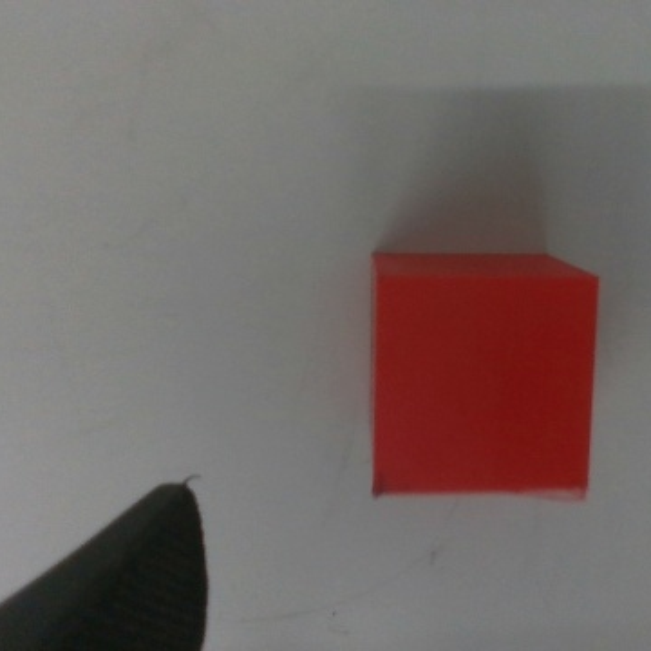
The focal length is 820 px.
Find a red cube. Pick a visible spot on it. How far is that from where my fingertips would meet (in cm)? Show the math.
Where the fingertips would meet: at (453, 539), depth ≈ 11.9 cm
Red cube: at (481, 371), depth ≈ 17.0 cm
Ahead = object depth − fingertip depth = 17.0 − 11.9 = 5.1 cm
Right of the fingertips ≈ 0.8 cm
Down from the fingertips ≈ -2.2 cm
Distance = √(ahead² + right² + down²) = √(5.1² + 0.8² + (-2.2)²) = 5.6 cm
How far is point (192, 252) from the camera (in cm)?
21.7
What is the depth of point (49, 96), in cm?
20.7
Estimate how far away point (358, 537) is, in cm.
23.7
